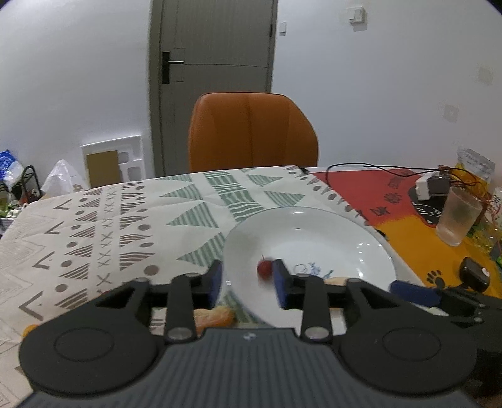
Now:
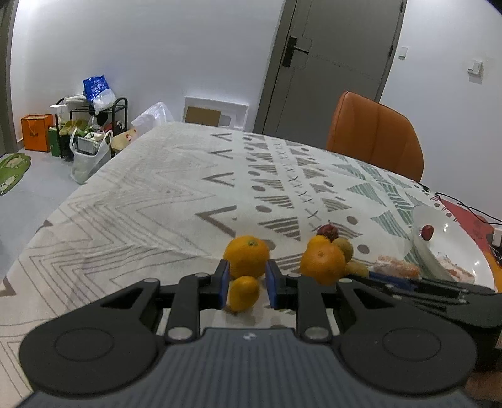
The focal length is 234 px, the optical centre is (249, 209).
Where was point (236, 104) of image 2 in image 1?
[129, 138]
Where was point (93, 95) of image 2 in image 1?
[2, 173]
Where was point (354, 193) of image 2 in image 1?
[175, 226]
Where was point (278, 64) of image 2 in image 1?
[157, 84]
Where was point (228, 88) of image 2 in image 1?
[117, 124]
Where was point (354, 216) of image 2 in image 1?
[155, 264]
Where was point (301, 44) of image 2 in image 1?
[175, 56]
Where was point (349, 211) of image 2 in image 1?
[150, 259]
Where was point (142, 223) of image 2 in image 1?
out of view
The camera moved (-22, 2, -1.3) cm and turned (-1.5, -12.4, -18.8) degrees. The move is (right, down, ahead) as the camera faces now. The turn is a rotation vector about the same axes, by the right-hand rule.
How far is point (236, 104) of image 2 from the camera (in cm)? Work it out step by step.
In image 1: (129, 138)
Lens distortion: too large to triangulate
Depth ~ 155.7 cm
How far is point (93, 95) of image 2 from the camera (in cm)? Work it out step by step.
In image 1: (2, 173)
Lens distortion: too large to triangulate
Depth ~ 125.3 cm
